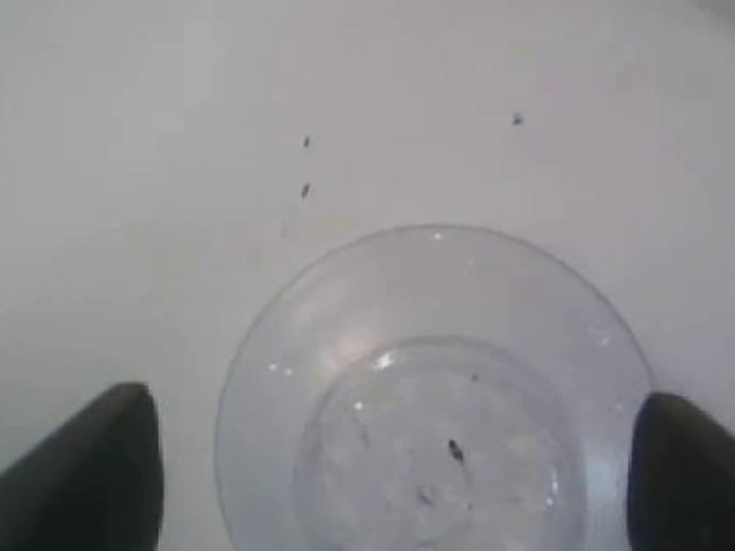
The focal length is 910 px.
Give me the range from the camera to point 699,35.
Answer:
7.5 in
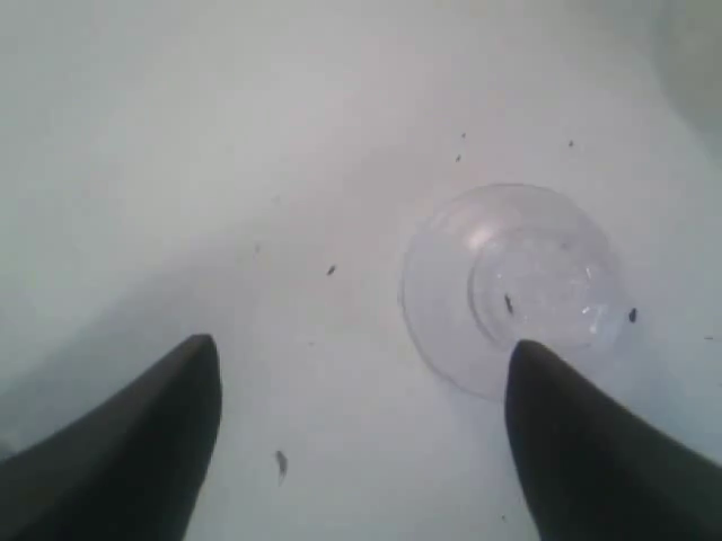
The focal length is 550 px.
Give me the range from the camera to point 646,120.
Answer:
9.5 in
